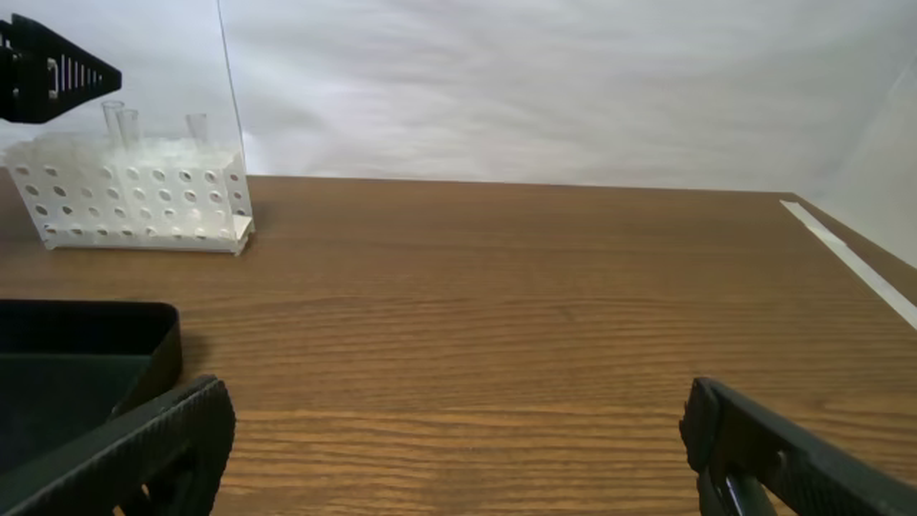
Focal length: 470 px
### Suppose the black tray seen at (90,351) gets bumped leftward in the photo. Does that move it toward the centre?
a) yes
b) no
b)

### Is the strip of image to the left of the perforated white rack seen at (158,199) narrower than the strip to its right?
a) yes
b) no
a)

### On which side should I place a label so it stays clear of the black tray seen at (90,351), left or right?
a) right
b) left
a)

